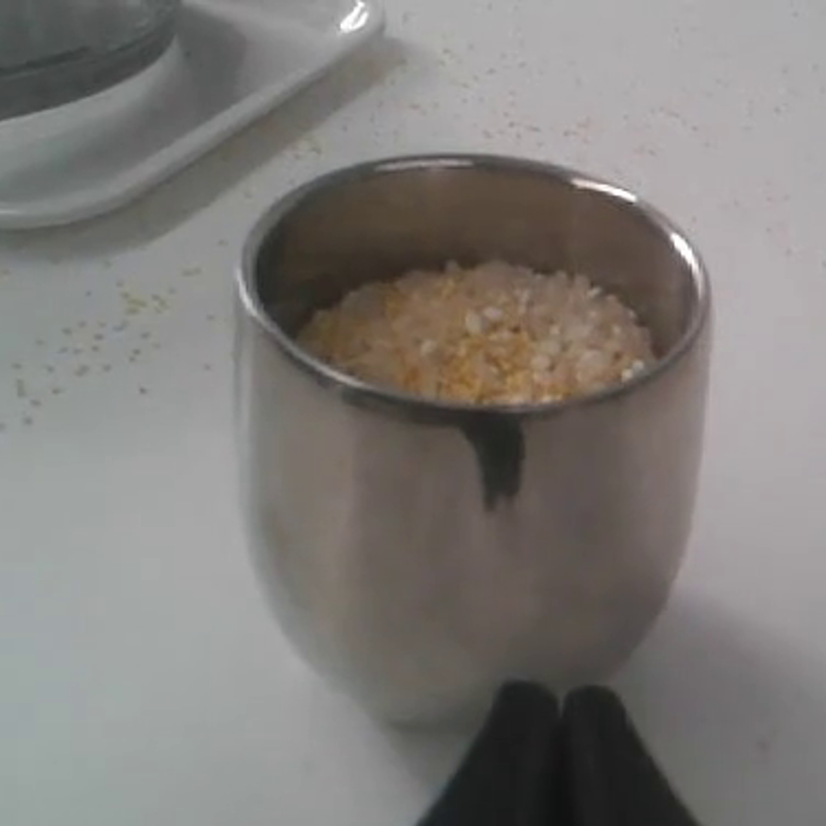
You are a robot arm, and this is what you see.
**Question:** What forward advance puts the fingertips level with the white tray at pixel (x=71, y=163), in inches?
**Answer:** Around 9.0 in to go.

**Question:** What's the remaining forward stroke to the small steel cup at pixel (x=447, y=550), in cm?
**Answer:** Around 3.0 cm to go.

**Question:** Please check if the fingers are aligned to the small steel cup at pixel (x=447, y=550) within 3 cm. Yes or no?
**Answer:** yes

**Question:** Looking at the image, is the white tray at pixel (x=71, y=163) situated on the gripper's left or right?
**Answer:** I'd say left.

